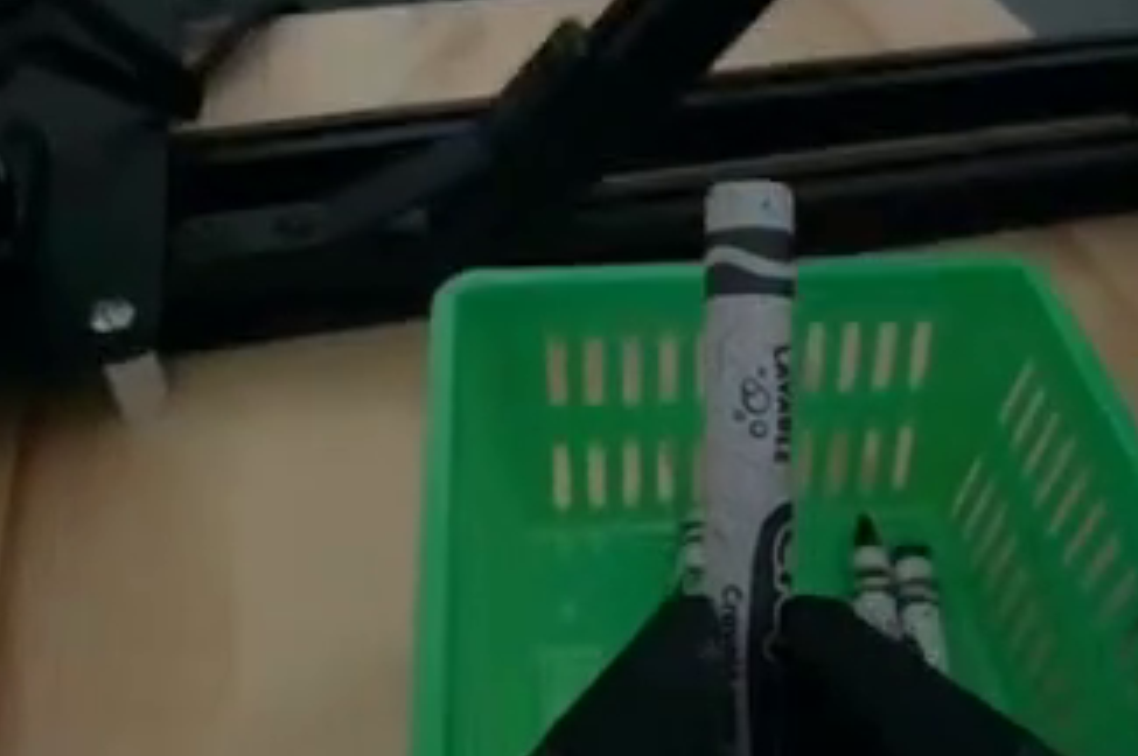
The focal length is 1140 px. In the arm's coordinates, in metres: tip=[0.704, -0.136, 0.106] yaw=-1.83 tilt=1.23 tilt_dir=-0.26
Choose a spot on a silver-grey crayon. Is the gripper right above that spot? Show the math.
Silver-grey crayon: at (744, 418)
Spot straight below the gripper: (770, 655)
Offset right in the picture ~ -0.002 m
Offset up in the picture ~ 0.008 m
Picture right, in the arm's axes = (cos(yaw), sin(yaw)) = (cos(-1.83), sin(-1.83)) = (-0.256, -0.967)
Picture up, in the arm's axes = (-sin(yaw), cos(yaw)) = (0.967, -0.256)
Move = offset right * picture right + offset up * picture up = -0.002 * (-0.256, -0.967) + 0.008 * (0.967, -0.256) = (0.008, 0.000) m
New position = tip + move = (0.704, -0.136) + (0.008, 0.000) = (0.712, -0.136) m
Distance to move = sqrt(0.008**2 + 0.000**2) = 0.008 m
Lined up (within 0.02 m)? 0.008 < 0.02, so yes
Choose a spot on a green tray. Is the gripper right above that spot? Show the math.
Green tray: at (586, 418)
Spot straight below the gripper: (770, 655)
Offset right in the picture ~ -0.025 m
Offset up in the picture ~ 0.098 m
Picture right, in the arm's axes = (cos(yaw), sin(yaw)) = (cos(-1.83), sin(-1.83)) = (-0.256, -0.967)
Picture up, in the arm's axes = (-sin(yaw), cos(yaw)) = (0.967, -0.256)
Move = offset right * picture right + offset up * picture up = -0.025 * (-0.256, -0.967) + 0.098 * (0.967, -0.256) = (0.101, -0.001) m
New position = tip + move = (0.704, -0.136) + (0.101, -0.001) = (0.805, -0.137) m
Distance to move = sqrt(0.101**2 + (-0.001)**2) = 0.101 m
Lined up (within 0.02 m)? 0.101 >= 0.02, so no
